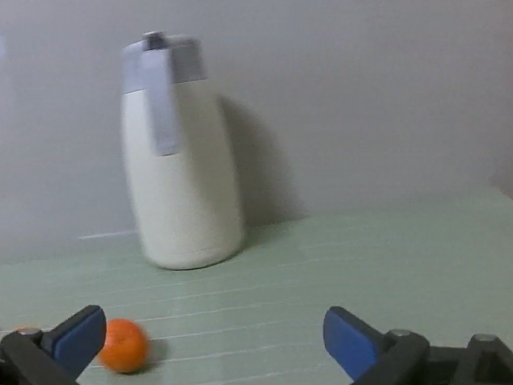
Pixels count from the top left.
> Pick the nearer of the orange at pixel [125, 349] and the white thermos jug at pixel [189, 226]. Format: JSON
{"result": "orange"}
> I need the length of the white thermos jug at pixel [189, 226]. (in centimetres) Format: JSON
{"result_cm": 26.6}
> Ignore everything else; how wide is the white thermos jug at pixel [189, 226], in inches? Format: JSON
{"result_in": 4.8}
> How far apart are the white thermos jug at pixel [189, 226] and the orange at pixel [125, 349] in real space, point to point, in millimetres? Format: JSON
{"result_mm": 188}
